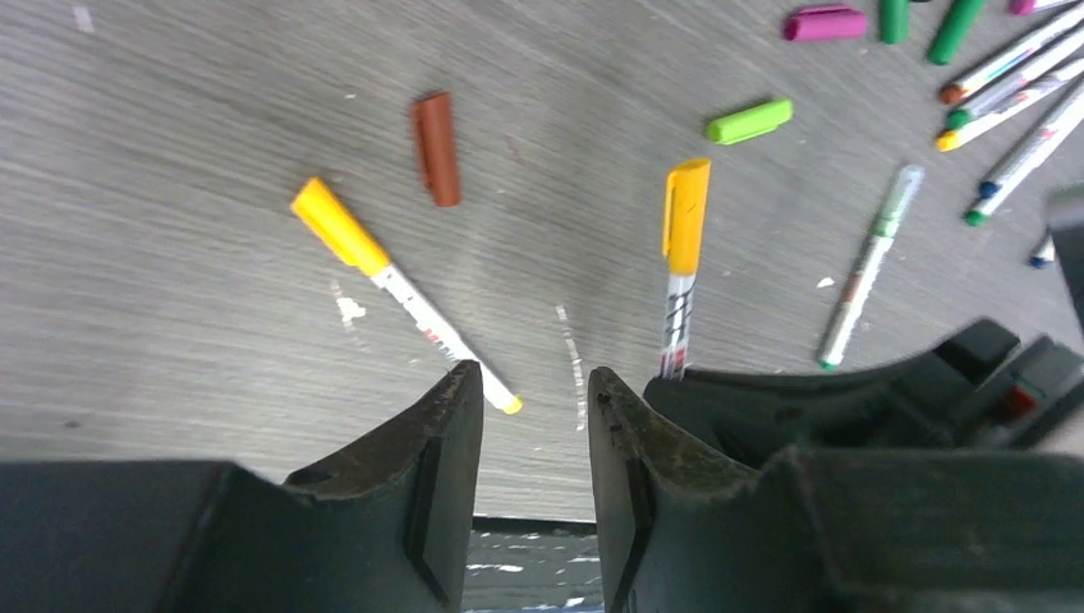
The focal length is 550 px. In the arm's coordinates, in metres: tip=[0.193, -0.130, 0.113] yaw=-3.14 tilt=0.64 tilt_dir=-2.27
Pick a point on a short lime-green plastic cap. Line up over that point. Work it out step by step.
Short lime-green plastic cap: pixel (754, 121)
Spot straight below the gripper: (432, 267)
Gap right in the picture ≈ 0.155 m
Gap up in the picture ≈ 0.056 m
Picture right, in the arm's axes = (cos(yaw), sin(yaw)) = (cos(-3.14), sin(-3.14)) = (-1.000, -0.002)
Picture up, in the arm's axes = (-sin(yaw), cos(yaw)) = (0.002, -1.000)
Move = gap right * picture right + gap up * picture up = 0.155 * (-1.000, -0.002) + 0.056 * (0.002, -1.000) = (-0.155, -0.056) m
Goal = tip + move = (0.193, -0.130) + (-0.155, -0.056) = (0.038, -0.186) m
Distance to move = sqrt((-0.155)^2 + (-0.056)^2) = 0.165 m
Lined up already (within 0.02 m)? 0.165 >= 0.02, so no
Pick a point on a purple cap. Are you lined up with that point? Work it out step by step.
Purple cap: pixel (814, 26)
Spot straight below the gripper: (432, 267)
Gap right in the picture ≈ 0.181 m
Gap up in the picture ≈ 0.098 m
Picture right, in the arm's axes = (cos(yaw), sin(yaw)) = (cos(-3.14), sin(-3.14)) = (-1.000, -0.002)
Picture up, in the arm's axes = (-sin(yaw), cos(yaw)) = (0.002, -1.000)
Move = gap right * picture right + gap up * picture up = 0.181 * (-1.000, -0.002) + 0.098 * (0.002, -1.000) = (-0.181, -0.098) m
Goal = tip + move = (0.193, -0.130) + (-0.181, -0.098) = (0.012, -0.228) m
Distance to move = sqrt((-0.181)^2 + (-0.098)^2) = 0.206 m
Lined up (within 0.02 m)? 0.206 >= 0.02, so no
